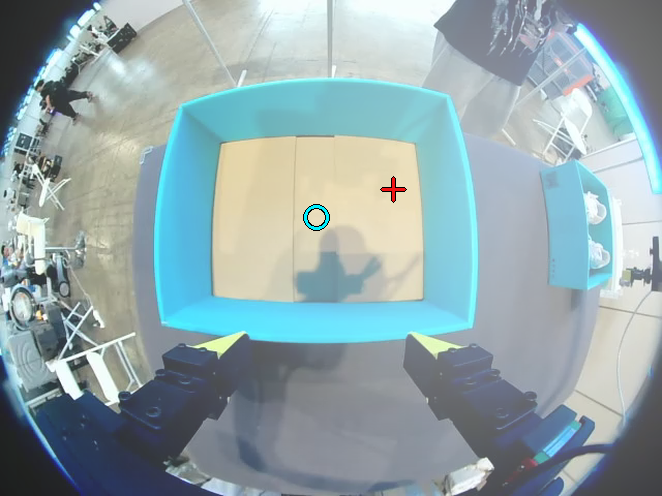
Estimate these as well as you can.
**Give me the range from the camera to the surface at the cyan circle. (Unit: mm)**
339 millimetres

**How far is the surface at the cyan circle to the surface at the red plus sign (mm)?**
136 millimetres

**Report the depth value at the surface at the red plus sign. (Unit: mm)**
340 millimetres

